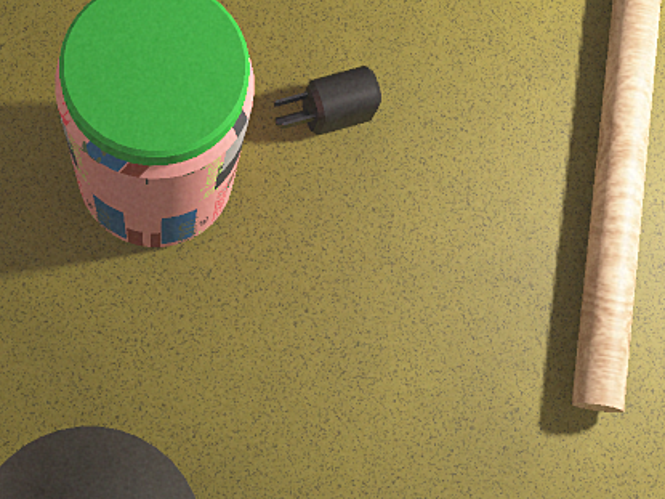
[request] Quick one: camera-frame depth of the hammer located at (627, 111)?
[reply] The camera's distance to the hammer located at (627, 111) comes out to 57.2 centimetres.
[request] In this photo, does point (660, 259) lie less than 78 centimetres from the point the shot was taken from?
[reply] yes
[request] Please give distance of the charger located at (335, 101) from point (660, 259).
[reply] The distance of the charger located at (335, 101) from point (660, 259) is about 19.8 centimetres.
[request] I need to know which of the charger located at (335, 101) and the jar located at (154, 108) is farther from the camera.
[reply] As for the charger located at (335, 101) and the jar located at (154, 108), the farther away is the charger.
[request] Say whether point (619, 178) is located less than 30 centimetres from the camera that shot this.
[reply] no
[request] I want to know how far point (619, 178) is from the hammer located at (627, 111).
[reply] Between point (619, 178) and the hammer located at (627, 111), the distance is 3.8 centimetres.
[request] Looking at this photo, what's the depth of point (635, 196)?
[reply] The distance between the lens and point (635, 196) is 56.2 centimetres.
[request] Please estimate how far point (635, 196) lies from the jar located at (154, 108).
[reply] The Euclidean distance from point (635, 196) to the jar located at (154, 108) measures 28.0 centimetres.
